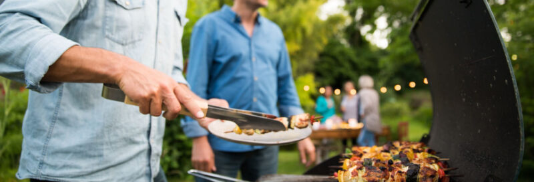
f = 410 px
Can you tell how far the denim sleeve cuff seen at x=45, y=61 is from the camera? 75.1 cm
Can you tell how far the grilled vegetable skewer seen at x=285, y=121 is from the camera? 105.0 cm
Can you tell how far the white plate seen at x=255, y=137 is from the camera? 96.9 cm
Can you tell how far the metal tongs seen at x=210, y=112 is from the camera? 90.5 cm
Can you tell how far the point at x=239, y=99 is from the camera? 153.2 cm
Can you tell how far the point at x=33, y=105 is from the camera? 91.1 cm
